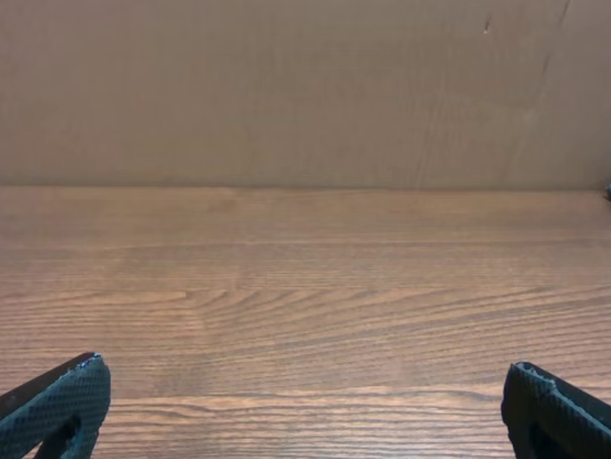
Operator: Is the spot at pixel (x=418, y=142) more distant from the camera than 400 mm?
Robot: Yes
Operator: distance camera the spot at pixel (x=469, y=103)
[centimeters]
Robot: 57.3 cm
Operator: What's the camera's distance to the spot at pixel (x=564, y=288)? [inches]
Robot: 16.9 in
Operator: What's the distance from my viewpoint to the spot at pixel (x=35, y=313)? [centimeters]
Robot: 36.4 cm
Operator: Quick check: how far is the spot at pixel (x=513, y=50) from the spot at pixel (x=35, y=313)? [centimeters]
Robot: 62.2 cm
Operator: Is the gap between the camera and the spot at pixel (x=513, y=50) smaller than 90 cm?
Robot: Yes
